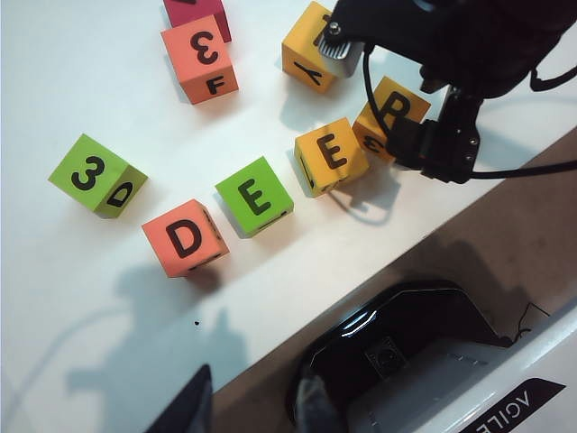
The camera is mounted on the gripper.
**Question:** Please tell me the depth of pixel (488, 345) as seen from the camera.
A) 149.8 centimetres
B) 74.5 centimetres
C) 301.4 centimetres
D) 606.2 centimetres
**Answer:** B

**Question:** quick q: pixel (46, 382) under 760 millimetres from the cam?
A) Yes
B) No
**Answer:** A

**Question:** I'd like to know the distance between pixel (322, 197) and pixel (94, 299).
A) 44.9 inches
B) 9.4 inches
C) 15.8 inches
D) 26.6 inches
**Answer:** B

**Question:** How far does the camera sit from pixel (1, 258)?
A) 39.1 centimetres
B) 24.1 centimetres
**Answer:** A

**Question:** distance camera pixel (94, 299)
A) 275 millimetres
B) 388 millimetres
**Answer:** B

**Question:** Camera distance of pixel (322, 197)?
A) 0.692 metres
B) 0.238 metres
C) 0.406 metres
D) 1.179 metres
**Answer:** C

